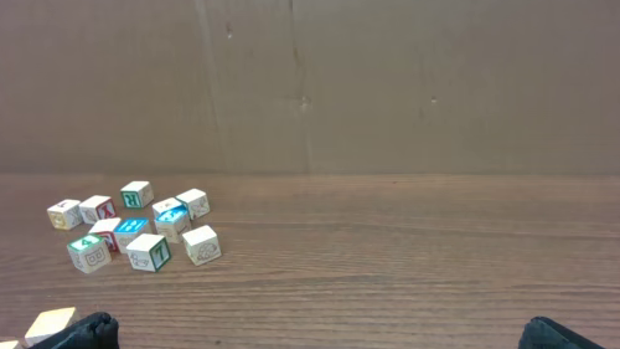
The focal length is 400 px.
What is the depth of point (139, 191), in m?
0.58
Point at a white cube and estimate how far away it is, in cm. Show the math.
Pixel: (201, 240)
Endpoints: (196, 228), (207, 261)
Apparent size = √((207 − 196)² + (261 − 228)²) = 35 px
Actual size ≈ 3.9 cm
Depth = focal length × actual size ÷ apparent size = 400 × 3.9 ÷ 35 = 44.6 cm
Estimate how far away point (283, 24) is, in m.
0.57
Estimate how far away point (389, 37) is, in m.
0.55
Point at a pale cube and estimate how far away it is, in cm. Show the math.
Pixel: (149, 253)
Endpoints: (148, 234), (148, 270)
Apparent size = 270 − 234 = 36 px
Actual size ≈ 3.9 cm
Depth = focal length × actual size ÷ apparent size = 400 × 3.9 ÷ 36 = 43.3 cm
